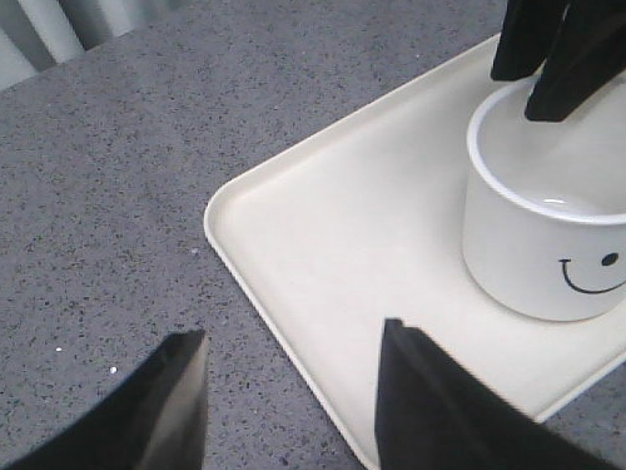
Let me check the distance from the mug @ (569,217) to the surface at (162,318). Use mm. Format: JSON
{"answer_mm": 220}
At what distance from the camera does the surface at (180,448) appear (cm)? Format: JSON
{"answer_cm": 9.6}
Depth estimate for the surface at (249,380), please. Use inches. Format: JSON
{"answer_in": 12.5}
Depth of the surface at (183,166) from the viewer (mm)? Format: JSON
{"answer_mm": 423}
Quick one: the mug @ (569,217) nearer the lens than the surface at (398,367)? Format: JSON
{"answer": false}
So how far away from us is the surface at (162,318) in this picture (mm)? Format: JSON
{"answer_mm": 348}
